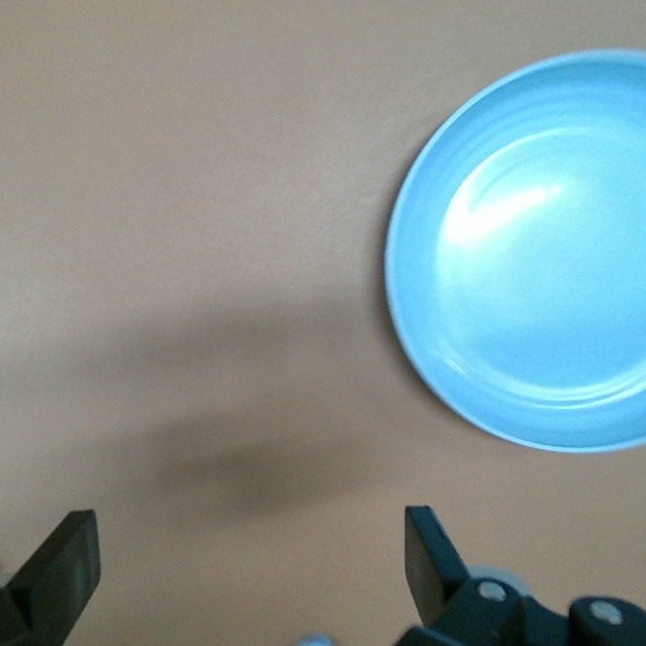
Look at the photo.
On the wrist cam picture, the blue plate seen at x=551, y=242 is away from where the fingers aim, vertically, by 9 cm up.
Along the camera's viewing axis, the blue plate is 28 cm out.
Horizontally, the blue plate is offset from the gripper to the right.
